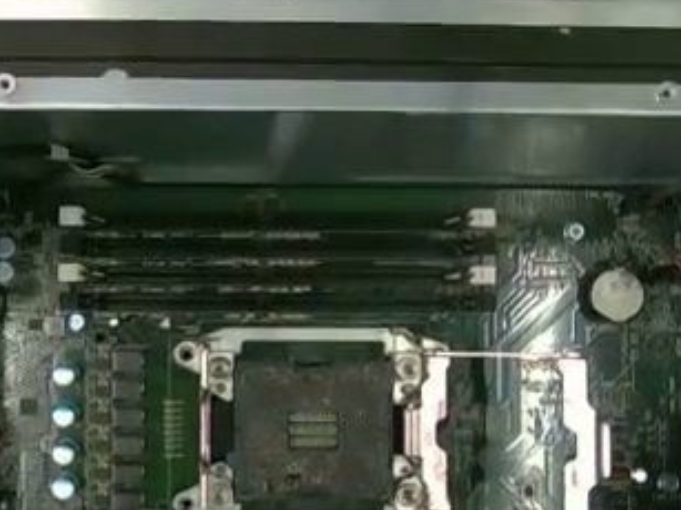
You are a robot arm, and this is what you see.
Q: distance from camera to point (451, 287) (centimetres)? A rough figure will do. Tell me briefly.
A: From the lens, point (451, 287) is about 34 cm away.
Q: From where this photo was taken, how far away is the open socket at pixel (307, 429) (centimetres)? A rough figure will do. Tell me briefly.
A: The range from the camera to the open socket at pixel (307, 429) is 33 cm.
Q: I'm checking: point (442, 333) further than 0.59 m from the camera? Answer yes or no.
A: No.
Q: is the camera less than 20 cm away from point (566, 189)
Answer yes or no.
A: No.
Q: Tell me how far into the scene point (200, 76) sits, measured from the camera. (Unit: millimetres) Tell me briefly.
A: The range from the camera to point (200, 76) is 183 mm.
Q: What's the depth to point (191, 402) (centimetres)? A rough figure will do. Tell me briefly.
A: The range from the camera to point (191, 402) is 32 cm.
